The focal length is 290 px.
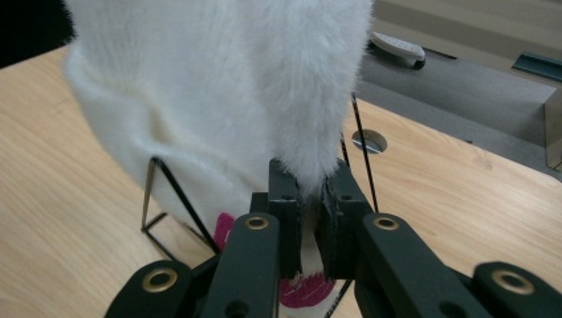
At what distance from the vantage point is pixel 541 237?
12.49 inches

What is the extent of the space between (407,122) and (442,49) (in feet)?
3.231

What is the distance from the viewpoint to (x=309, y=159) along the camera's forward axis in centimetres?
8.8

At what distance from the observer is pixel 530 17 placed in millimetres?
990

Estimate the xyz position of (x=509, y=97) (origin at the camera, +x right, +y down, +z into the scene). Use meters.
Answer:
(1.257, -0.336, 1.567)

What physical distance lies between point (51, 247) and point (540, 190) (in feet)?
1.835

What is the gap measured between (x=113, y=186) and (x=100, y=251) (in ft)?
0.257

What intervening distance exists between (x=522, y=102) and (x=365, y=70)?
852mm

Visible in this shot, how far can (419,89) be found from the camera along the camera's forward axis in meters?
1.571

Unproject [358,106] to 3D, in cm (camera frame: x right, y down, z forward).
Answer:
(12.3, -8.2, 45.5)

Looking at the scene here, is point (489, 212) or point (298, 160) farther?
point (489, 212)

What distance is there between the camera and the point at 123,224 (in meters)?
0.295

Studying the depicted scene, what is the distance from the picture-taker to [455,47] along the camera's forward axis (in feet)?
3.817

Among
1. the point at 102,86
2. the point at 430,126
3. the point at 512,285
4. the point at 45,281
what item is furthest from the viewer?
the point at 430,126

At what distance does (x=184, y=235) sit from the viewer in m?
0.290

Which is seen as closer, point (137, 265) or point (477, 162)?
point (137, 265)

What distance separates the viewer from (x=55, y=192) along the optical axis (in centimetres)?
31.4

